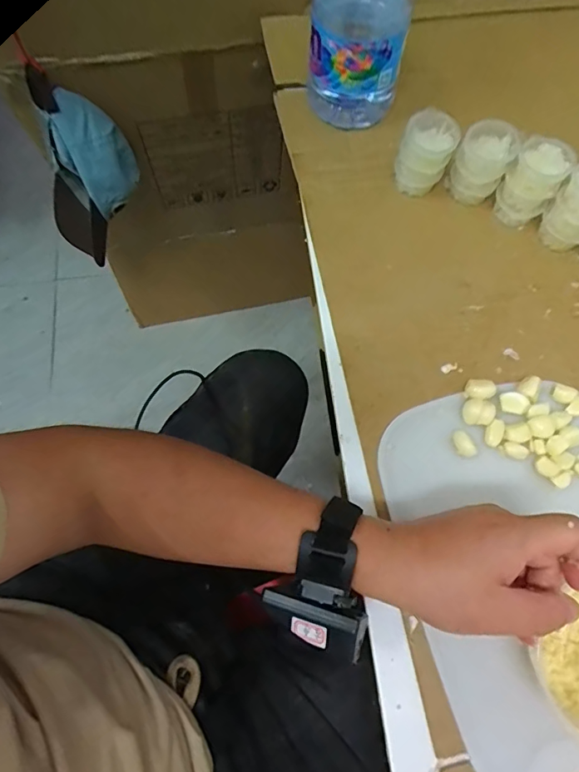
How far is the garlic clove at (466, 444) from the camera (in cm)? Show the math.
Edge pixels: (455, 431), (471, 457)
Real size ≈ 2.6 cm
Size in pixels = √((471 - 455)² + (457 - 431)²) = 31 px
Focal length ≈ 460 px
Depth = focal length · real size / size in pixels = 460 · 2.6 / 31 = 38.6 cm
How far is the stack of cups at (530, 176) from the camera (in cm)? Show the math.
Edge pixels: (557, 139), (506, 225)
Real size ≈ 10.1 cm
Size in pixels = √((557 - 506)² + (225 - 139)²) = 100 px
Depth = focal length · real size / size in pixels = 460 · 10.1 / 100 = 46.5 cm
